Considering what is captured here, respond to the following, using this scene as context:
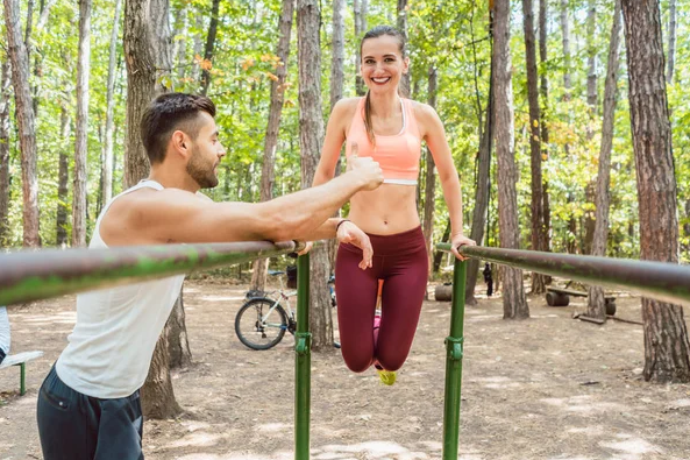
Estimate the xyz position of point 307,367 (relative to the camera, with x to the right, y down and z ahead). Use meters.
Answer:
(-0.18, 0.65, 2.75)

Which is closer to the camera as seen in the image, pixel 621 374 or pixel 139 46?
pixel 139 46

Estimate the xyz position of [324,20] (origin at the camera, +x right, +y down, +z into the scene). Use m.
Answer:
(-0.68, -6.83, 18.96)

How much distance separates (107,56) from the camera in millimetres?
20191

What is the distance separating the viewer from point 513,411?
4939 mm

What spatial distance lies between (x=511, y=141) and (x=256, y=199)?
1140 cm

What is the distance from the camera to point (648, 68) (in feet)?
17.7

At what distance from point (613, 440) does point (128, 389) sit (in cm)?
374

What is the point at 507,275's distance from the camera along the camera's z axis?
978 cm

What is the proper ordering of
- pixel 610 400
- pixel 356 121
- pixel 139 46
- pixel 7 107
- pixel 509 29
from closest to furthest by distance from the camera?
pixel 356 121 → pixel 139 46 → pixel 610 400 → pixel 509 29 → pixel 7 107

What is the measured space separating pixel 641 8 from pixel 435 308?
7.11m

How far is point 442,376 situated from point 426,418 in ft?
4.43

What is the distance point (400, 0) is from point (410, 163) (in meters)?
9.17

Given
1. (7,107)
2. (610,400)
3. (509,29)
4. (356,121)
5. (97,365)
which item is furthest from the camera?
(7,107)

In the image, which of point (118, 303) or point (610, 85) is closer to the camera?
point (118, 303)

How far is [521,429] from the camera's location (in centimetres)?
452

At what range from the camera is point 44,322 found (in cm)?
891

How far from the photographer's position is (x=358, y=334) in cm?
275

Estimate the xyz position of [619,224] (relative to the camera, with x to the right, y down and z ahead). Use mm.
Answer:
(7504, -159, 15884)

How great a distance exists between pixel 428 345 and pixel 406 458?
12.3 feet

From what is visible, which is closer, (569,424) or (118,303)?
(118,303)

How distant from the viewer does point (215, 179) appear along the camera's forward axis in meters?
2.05

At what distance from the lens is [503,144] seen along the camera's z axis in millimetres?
9608
